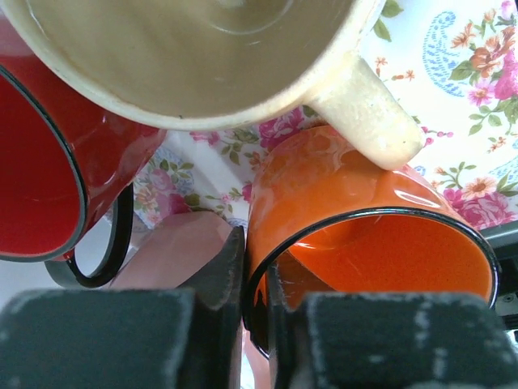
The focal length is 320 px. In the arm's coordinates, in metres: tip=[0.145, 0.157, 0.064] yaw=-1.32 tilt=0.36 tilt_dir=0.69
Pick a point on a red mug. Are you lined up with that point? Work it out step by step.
Red mug: pixel (73, 156)
Going straight down, the gripper lands at: (271, 183)
Gap right in the picture: about -0.049 m
Gap up in the picture: about 0.056 m
Picture right, in the arm's axes = (cos(yaw), sin(yaw)) = (cos(-1.32), sin(-1.32)) = (0.248, -0.969)
Picture up, in the arm's axes = (-sin(yaw), cos(yaw)) = (0.969, 0.248)
Move = gap right * picture right + gap up * picture up = -0.049 * (0.248, -0.969) + 0.056 * (0.969, 0.248) = (0.042, 0.061) m
Target = tip + move = (0.145, 0.157) + (0.042, 0.061) = (0.187, 0.218) m
Length of the move = sqrt(0.042^2 + 0.061^2) = 0.074 m
Lined up (within 0.02 m)? 0.074 >= 0.02, so no
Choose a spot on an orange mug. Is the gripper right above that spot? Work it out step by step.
Orange mug: pixel (367, 228)
Going straight down, the gripper lands at: (271, 183)
Gap right in the picture: about 0.055 m
Gap up in the picture: about -0.011 m
Picture right, in the arm's axes = (cos(yaw), sin(yaw)) = (cos(-1.32), sin(-1.32)) = (0.248, -0.969)
Picture up, in the arm's axes = (-sin(yaw), cos(yaw)) = (0.969, 0.248)
Move = gap right * picture right + gap up * picture up = 0.055 * (0.248, -0.969) + (-0.011) * (0.969, 0.248) = (0.003, -0.056) m
Target = tip + move = (0.145, 0.157) + (0.003, -0.056) = (0.148, 0.101) m
Length of the move = sqrt(0.003^2 + (-0.056)^2) = 0.056 m
Lined up (within 0.02 m)? 0.056 >= 0.02, so no
